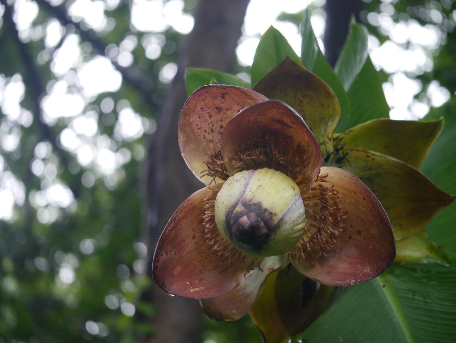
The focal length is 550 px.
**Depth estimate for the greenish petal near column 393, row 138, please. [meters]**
about 0.706 meters

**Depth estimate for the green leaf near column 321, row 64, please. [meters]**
about 0.785 meters

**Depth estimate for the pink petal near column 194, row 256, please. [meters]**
about 0.661 meters

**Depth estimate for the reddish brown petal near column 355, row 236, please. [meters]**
about 0.635 meters

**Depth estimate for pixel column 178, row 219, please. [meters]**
about 0.656 meters

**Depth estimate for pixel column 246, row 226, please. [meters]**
about 0.580 meters

